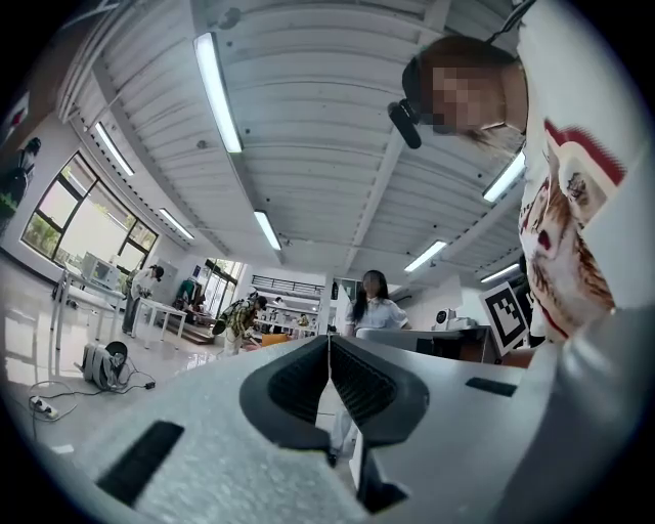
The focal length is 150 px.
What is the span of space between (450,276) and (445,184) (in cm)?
350.8

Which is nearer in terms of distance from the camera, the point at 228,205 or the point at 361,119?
the point at 361,119

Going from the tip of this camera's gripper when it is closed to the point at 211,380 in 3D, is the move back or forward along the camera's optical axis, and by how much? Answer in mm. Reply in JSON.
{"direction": "back", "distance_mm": 40}

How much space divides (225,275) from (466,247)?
7.23 m

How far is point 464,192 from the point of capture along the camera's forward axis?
1750mm

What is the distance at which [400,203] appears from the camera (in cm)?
220.9

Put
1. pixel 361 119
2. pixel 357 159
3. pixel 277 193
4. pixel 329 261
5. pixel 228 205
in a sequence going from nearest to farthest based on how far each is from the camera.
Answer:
pixel 361 119 → pixel 357 159 → pixel 277 193 → pixel 228 205 → pixel 329 261

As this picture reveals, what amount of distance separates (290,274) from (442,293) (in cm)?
506.2

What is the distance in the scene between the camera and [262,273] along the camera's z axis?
4999mm

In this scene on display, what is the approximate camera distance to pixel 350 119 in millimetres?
1277

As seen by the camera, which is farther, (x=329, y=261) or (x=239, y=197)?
(x=329, y=261)

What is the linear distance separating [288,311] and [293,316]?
0.20m

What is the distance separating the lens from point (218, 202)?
259.6 cm

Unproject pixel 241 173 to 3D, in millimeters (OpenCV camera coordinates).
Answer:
(-1221, -1241, 1852)

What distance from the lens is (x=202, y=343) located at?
3104 mm

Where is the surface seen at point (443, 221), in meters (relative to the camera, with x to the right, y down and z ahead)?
(2.105, -0.712, 2.364)

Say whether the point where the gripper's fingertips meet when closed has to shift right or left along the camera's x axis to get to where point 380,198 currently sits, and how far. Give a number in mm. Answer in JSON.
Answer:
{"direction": "right", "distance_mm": 719}

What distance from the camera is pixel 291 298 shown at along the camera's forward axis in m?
4.09

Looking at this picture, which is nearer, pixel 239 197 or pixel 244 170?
pixel 244 170

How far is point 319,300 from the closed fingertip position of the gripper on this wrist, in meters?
4.24

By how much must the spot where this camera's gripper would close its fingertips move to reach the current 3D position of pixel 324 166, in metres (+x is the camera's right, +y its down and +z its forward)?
(-0.038, -1.304, 1.742)

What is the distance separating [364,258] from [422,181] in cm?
244.8

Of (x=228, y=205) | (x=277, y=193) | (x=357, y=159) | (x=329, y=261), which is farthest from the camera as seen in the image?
(x=329, y=261)

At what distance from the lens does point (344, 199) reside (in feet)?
7.66

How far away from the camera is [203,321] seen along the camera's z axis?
14.309 feet

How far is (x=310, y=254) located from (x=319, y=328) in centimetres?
200.0

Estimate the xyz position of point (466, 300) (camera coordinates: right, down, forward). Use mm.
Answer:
(3971, 1134, 3463)
